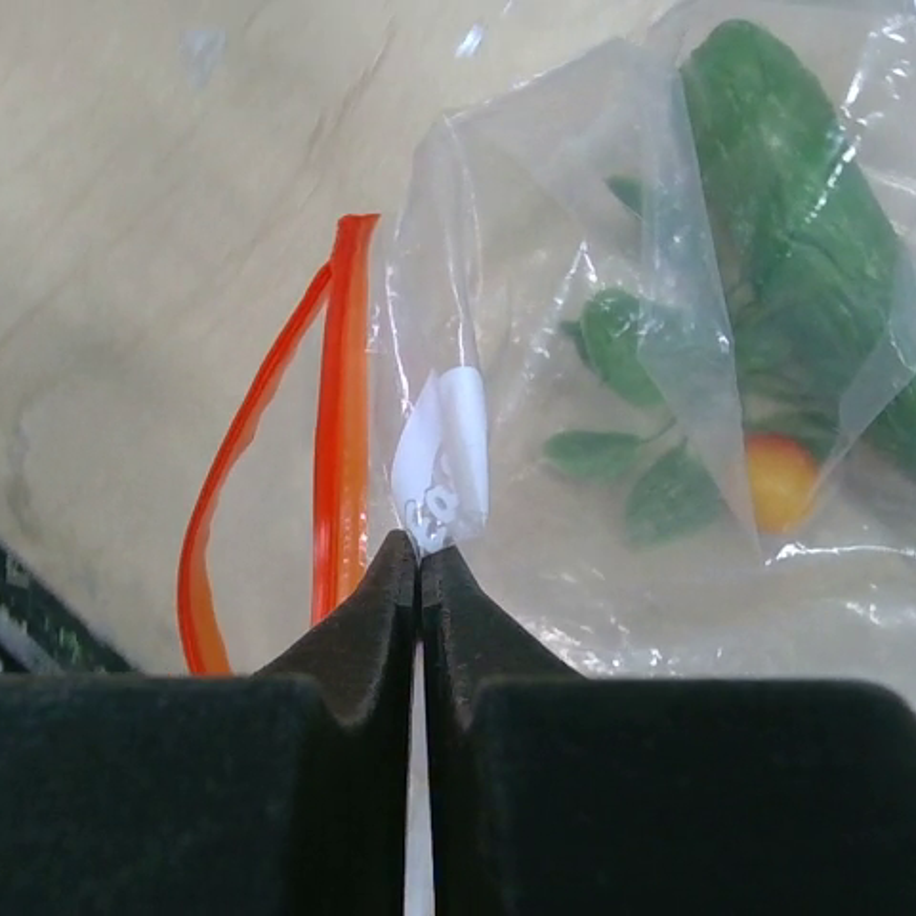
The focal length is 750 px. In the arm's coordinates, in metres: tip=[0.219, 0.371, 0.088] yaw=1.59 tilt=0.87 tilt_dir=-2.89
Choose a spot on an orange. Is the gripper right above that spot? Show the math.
Orange: pixel (783, 476)
Spot straight below the gripper: (487, 509)
Offset right in the picture ≈ 0.079 m
Offset up in the picture ≈ 0.010 m
Picture right, in the arm's axes = (cos(yaw), sin(yaw)) = (cos(1.59), sin(1.59)) = (-0.019, 1.000)
Picture up, in the arm's axes = (-sin(yaw), cos(yaw)) = (-1.000, -0.019)
Move = offset right · picture right + offset up · picture up = 0.079 · (-0.019, 1.000) + 0.010 · (-1.000, -0.019) = (-0.012, 0.079) m
Target = tip + move = (0.219, 0.371) + (-0.012, 0.079) = (0.207, 0.450) m
Length of the move = √((-0.012)² + 0.079²) = 0.080 m
Lined up (within 0.02 m)? 0.080 ≥ 0.02, so no
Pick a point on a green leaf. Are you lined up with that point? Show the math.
Green leaf: pixel (592, 457)
Spot straight below the gripper: (487, 509)
Offset right in the picture ≈ 0.029 m
Offset up in the picture ≈ 0.014 m
Picture right, in the arm's axes = (cos(yaw), sin(yaw)) = (cos(1.59), sin(1.59)) = (-0.019, 1.000)
Picture up, in the arm's axes = (-sin(yaw), cos(yaw)) = (-1.000, -0.019)
Move = offset right · picture right + offset up · picture up = 0.029 · (-0.019, 1.000) + 0.014 · (-1.000, -0.019) = (-0.015, 0.029) m
Target = tip + move = (0.219, 0.371) + (-0.015, 0.029) = (0.204, 0.400) m
Length of the move = √((-0.015)² + 0.029²) = 0.033 m
Lined up (within 0.02 m)? 0.033 ≥ 0.02, so no
